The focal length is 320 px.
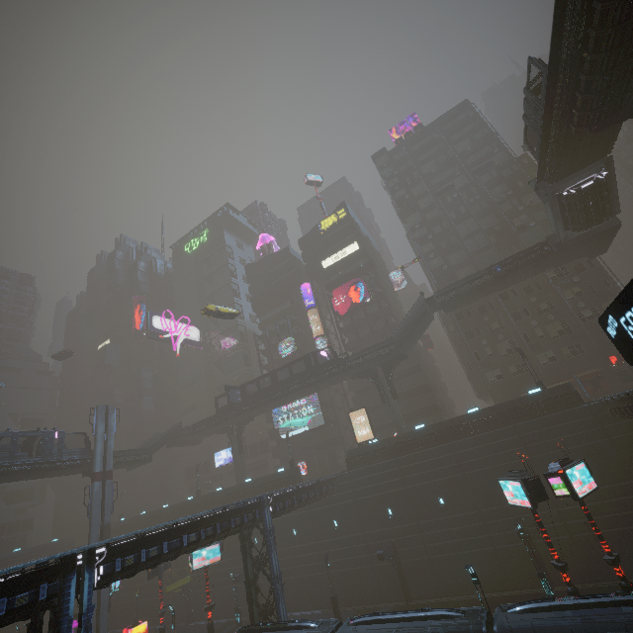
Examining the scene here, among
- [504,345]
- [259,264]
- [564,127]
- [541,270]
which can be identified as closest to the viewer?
[564,127]

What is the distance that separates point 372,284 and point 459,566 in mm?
36159

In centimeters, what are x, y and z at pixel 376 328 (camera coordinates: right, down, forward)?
(984, 203, 5206)

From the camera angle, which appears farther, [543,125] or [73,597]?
[543,125]

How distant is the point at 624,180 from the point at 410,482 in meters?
95.1

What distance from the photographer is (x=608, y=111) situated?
800 inches

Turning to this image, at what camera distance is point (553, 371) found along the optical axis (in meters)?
37.3

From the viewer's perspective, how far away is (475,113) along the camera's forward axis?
173 ft

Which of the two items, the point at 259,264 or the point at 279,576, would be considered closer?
the point at 279,576

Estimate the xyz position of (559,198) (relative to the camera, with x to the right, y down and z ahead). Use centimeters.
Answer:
(2189, -1065, 2853)

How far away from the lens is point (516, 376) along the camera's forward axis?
3991 centimetres

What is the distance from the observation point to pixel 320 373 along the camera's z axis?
137ft

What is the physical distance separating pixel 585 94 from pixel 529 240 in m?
26.0

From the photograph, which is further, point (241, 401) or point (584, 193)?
point (241, 401)

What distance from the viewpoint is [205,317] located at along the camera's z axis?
262ft

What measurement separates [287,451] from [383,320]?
26835 mm

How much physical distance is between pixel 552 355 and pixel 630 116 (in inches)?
994

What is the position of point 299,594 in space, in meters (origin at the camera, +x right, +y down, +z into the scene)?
(-1.93, 31.01, 35.25)

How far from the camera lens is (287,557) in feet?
122

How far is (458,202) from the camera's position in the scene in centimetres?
4850

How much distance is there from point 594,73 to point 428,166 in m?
38.6

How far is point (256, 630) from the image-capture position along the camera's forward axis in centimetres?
1961

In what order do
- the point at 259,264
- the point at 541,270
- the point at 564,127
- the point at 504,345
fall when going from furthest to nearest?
the point at 259,264, the point at 504,345, the point at 541,270, the point at 564,127
